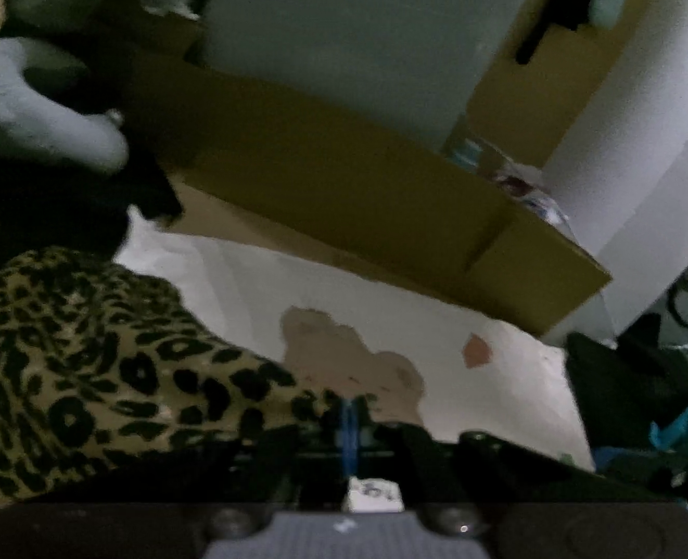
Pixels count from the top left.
Say the depth of the spot at (268, 300).
A) 0.24 meters
B) 0.48 meters
C) 0.12 meters
B) 0.48 meters
Say the depth of the spot at (560, 51).
A) 0.62 meters
B) 0.37 meters
A) 0.62 meters
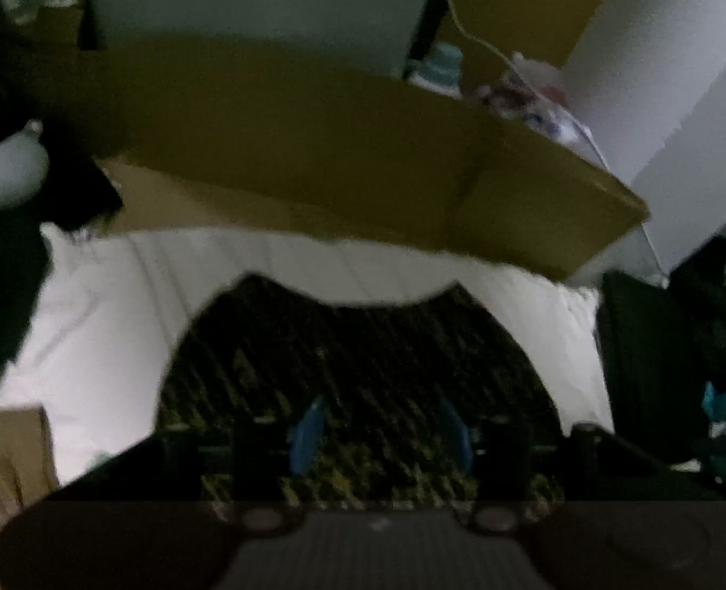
Say the depth of the spot at (284, 268).
A) 0.31 meters
B) 0.12 meters
C) 0.19 meters
D) 0.49 meters
D) 0.49 meters
Say the depth of the spot at (660, 241).
A) 0.39 meters
B) 0.61 meters
A) 0.39 meters
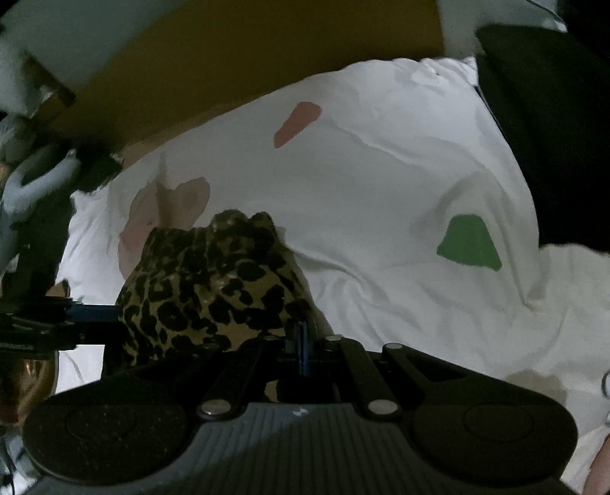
Say the depth of the spot at (251, 43).
A) 0.15 meters
B) 0.51 meters
C) 0.34 meters
D) 0.22 meters
C) 0.34 meters
Say the depth of the spot at (417, 261).
A) 0.27 meters
B) 0.38 meters
C) 0.19 meters
C) 0.19 meters
